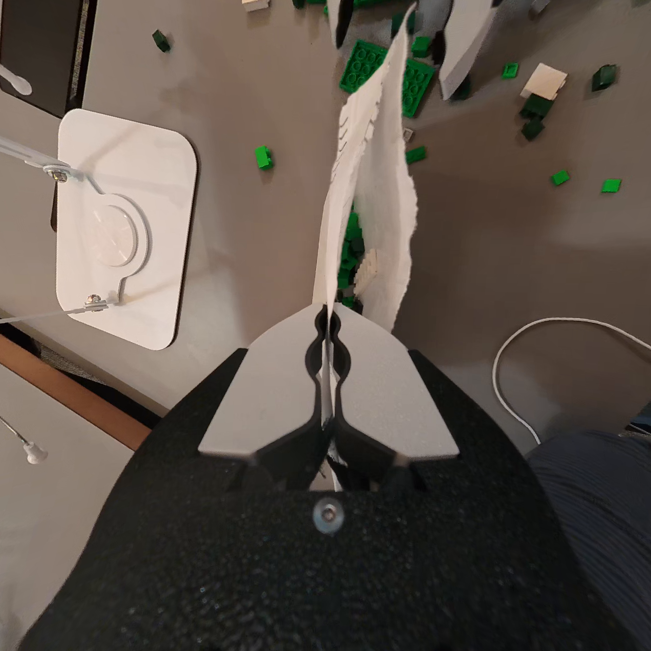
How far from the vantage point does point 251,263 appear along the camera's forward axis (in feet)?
0.89

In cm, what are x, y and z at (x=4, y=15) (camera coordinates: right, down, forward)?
(-32.7, -31.6, 27.8)

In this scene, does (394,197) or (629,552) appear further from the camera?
(629,552)

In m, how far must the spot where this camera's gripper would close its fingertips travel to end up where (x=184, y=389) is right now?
0.26

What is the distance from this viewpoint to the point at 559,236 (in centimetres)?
20.6

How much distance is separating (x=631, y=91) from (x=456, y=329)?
7.50 inches

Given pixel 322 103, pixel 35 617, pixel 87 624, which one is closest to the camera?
pixel 87 624

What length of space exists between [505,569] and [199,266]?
0.31 m

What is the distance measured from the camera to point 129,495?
5.6 cm

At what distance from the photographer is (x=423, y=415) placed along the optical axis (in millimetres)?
73

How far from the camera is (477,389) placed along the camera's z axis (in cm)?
24.2

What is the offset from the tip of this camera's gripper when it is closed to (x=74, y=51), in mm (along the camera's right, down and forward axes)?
(-248, -261, 125)

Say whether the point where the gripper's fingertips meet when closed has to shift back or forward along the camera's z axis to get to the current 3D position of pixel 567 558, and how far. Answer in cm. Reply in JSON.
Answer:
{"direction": "back", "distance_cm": 9.6}

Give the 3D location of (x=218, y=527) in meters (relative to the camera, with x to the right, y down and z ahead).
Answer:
(-0.019, 0.035, 0.048)

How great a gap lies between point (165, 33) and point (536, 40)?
30.1 centimetres

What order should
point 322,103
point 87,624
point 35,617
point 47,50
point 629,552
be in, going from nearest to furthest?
point 87,624
point 629,552
point 322,103
point 47,50
point 35,617

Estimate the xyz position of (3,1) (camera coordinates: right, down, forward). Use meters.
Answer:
(-0.324, -0.327, 0.275)

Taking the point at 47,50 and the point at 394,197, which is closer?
the point at 394,197

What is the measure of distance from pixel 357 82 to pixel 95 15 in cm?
26.4

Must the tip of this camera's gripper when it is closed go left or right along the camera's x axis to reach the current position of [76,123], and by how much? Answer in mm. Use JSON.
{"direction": "left", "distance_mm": 256}

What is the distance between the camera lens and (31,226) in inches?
12.85

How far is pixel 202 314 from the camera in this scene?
295 mm

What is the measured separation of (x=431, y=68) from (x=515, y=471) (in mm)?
262

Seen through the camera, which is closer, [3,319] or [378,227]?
[378,227]

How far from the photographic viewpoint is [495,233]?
216 mm

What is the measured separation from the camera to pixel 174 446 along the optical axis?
6.5 cm

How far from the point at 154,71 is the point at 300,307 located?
10.16 inches
